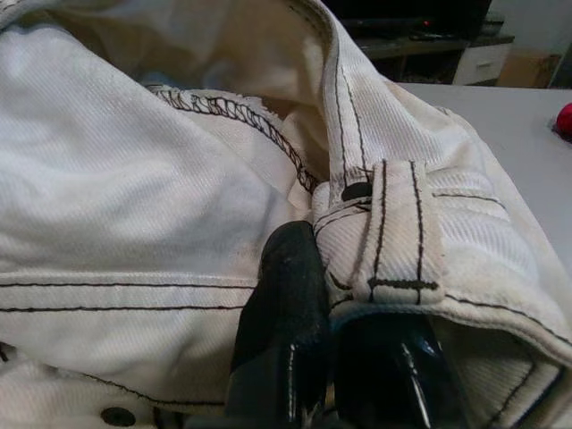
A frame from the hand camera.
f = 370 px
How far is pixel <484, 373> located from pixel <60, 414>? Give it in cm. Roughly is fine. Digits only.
9
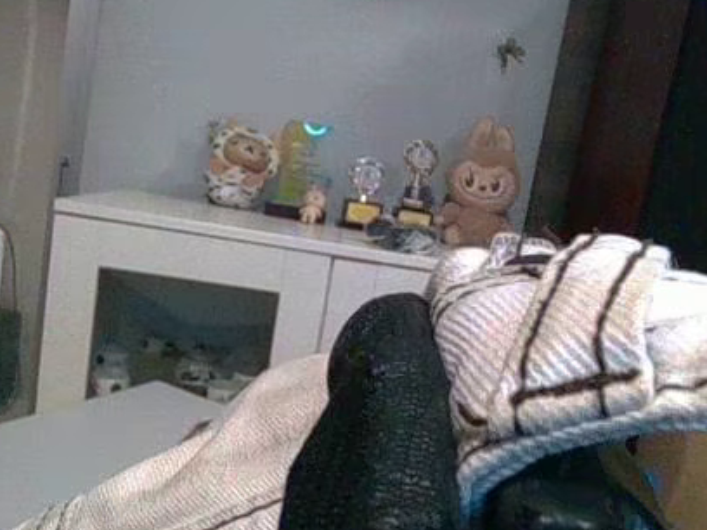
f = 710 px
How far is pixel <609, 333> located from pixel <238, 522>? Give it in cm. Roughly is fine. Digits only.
7
